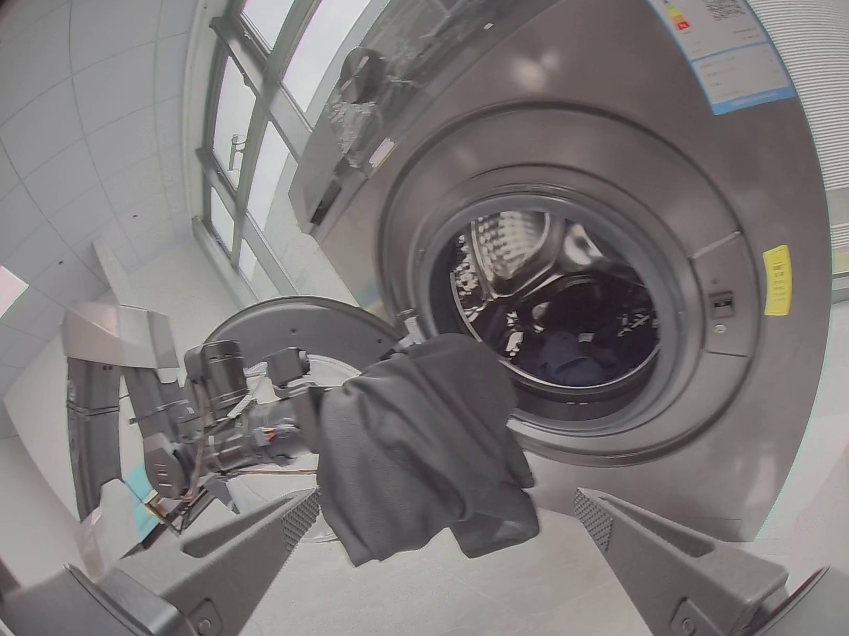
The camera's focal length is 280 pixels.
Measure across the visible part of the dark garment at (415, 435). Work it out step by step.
Real size ≈ 13.9 cm
Endpoints: (398, 353), (436, 534)
Size in the image = √((436 - 398)² + (534 - 353)²) = 185 px
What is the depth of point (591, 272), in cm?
48.0
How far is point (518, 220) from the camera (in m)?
0.52
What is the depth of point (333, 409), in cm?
19.1
